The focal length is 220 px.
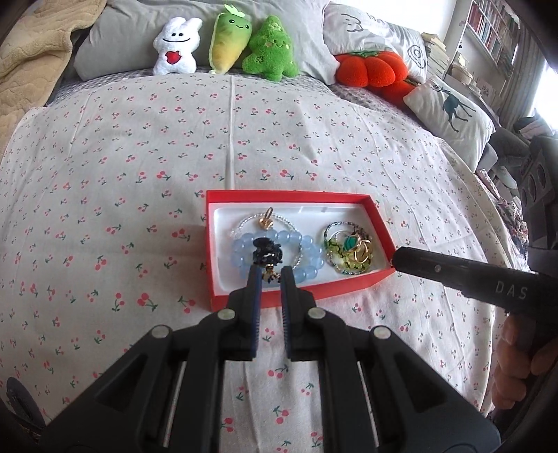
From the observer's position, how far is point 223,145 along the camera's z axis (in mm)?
296

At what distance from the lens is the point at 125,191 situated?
212 mm

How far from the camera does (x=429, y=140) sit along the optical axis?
459 mm

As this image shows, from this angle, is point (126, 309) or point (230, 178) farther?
point (230, 178)

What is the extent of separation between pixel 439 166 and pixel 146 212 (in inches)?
25.70

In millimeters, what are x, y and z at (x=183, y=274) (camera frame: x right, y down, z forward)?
(-78, 49, 179)

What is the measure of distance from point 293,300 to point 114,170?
27.0 centimetres

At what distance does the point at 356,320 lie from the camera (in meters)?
0.192

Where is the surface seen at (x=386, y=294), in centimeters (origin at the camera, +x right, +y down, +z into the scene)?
(13.7, 8.7, 21.4)

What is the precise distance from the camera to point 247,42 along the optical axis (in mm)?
428

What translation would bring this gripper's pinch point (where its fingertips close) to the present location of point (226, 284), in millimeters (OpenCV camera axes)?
(-32, 13, 19)

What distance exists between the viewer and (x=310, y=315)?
0.075m

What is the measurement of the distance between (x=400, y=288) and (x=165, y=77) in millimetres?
525

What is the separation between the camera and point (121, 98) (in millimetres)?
273

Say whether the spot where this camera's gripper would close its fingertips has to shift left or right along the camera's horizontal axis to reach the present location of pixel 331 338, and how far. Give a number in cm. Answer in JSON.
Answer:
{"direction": "right", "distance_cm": 2.1}

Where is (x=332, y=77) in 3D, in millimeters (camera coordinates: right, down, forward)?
(235, -536, 654)

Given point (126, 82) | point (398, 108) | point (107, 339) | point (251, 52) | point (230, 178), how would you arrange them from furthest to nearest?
point (398, 108) > point (251, 52) > point (126, 82) > point (230, 178) > point (107, 339)

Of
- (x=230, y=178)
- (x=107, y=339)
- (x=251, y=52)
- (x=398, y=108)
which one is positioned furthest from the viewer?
(x=398, y=108)

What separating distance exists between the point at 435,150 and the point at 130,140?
28.16 inches

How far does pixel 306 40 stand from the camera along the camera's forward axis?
1.622ft

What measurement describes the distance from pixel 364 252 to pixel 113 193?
11.44 inches

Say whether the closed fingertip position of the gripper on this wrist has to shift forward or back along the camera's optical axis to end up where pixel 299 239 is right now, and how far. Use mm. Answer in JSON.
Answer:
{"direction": "forward", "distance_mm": 58}

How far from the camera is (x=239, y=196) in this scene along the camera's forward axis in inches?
7.40

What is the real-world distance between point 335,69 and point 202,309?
84.2cm

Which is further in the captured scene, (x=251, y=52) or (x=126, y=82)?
(x=251, y=52)

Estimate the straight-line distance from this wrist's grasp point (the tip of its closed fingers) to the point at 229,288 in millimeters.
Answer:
37

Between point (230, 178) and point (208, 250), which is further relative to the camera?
point (230, 178)
